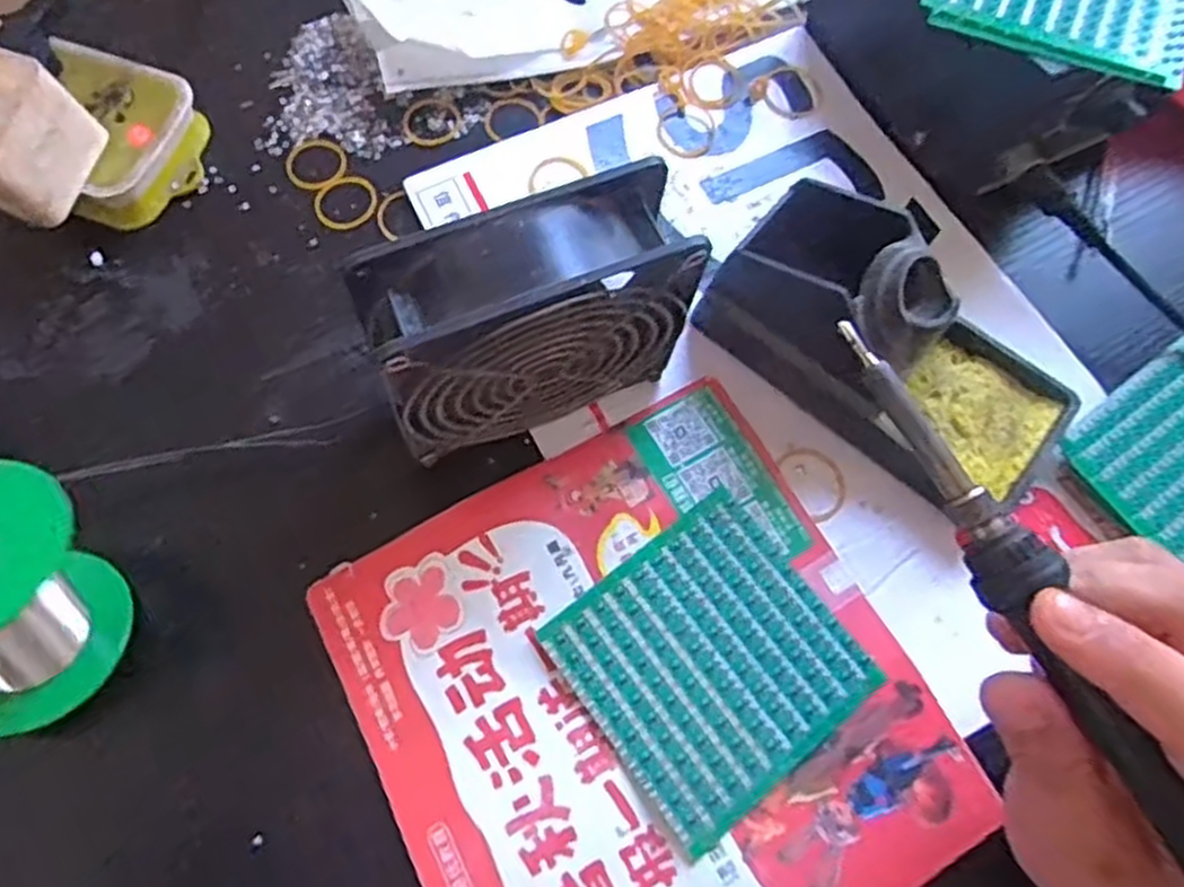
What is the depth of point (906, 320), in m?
0.323
